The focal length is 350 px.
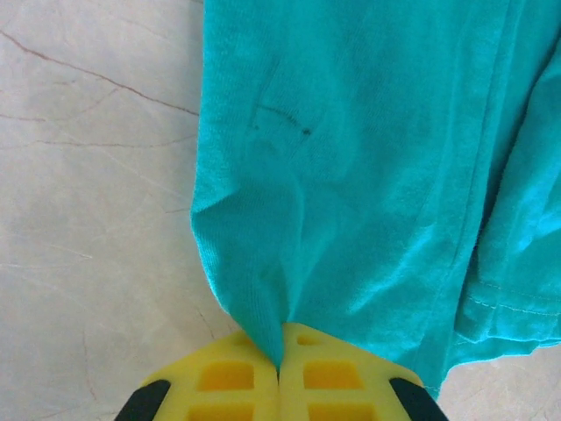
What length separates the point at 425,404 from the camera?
5.5 cm

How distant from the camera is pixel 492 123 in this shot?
0.11 m

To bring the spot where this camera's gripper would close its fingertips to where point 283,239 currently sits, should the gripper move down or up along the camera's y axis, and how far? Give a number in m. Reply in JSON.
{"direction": "up", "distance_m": 0.028}

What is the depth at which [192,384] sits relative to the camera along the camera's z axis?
6.2 centimetres

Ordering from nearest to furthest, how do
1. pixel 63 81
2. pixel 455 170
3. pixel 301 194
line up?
1. pixel 63 81
2. pixel 301 194
3. pixel 455 170

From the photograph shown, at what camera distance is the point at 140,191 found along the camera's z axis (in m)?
0.08

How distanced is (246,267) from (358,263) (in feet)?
0.12

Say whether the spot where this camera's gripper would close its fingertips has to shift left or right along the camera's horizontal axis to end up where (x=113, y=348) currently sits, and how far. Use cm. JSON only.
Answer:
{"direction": "left", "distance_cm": 4.1}

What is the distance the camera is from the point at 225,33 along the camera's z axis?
0.239ft

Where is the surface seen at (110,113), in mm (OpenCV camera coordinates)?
(-35, -21, 72)

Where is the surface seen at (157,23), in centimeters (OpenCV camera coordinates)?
(-2.5, -3.9, 7.1)

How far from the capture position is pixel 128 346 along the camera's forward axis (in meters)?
0.09

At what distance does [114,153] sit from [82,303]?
35 mm

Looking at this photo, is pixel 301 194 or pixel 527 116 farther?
pixel 527 116

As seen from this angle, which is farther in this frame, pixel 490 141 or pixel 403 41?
pixel 490 141

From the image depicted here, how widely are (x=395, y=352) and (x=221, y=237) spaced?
7.5 cm

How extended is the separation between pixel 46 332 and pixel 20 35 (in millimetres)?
62

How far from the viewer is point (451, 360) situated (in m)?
0.13

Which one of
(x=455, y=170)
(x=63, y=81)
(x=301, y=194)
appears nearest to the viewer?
(x=63, y=81)

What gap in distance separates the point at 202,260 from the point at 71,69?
48 millimetres

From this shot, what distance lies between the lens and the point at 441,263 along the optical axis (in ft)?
0.37

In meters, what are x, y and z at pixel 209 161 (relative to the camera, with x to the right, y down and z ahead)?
(-0.015, -0.011, 0.077)

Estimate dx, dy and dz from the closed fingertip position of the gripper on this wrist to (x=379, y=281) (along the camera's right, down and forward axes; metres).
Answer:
(0.030, -0.015, 0.010)

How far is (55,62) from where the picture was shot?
66 millimetres

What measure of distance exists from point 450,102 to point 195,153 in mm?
77

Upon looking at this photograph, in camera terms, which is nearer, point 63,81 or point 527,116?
point 63,81

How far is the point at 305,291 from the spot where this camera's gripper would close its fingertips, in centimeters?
1.5
